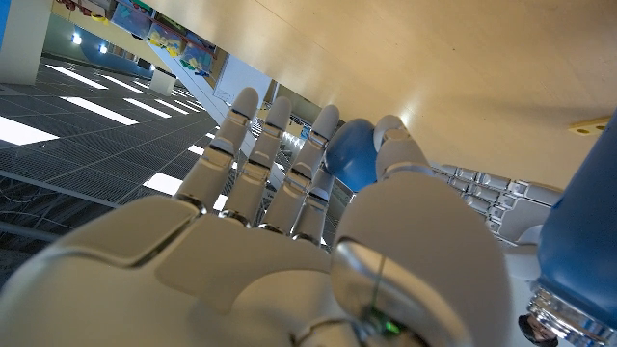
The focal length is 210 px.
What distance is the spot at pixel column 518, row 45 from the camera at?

27.1cm

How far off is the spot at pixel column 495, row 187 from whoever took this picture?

32.4cm

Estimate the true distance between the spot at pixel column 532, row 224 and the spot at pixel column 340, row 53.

49.8cm

